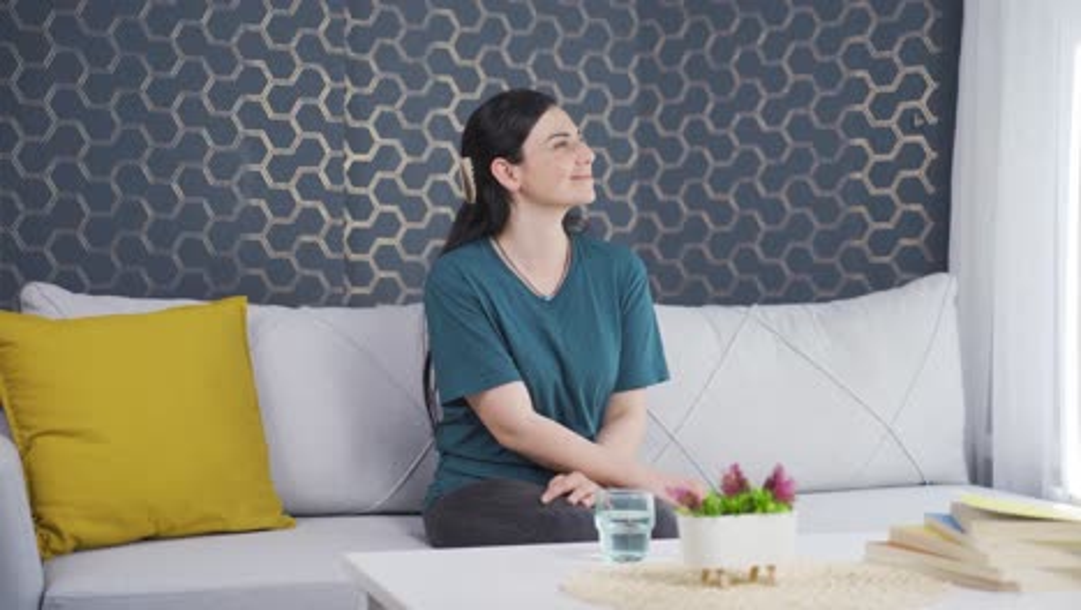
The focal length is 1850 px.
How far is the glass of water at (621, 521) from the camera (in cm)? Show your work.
Edge pixels: (624, 488), (624, 562)
Physical size ~ 9.3 cm
Size in pixels = 562 - 488 = 74 px
Depth = focal length * physical size / size in pixels = 1850 * 9.3 / 74 = 232.5 cm
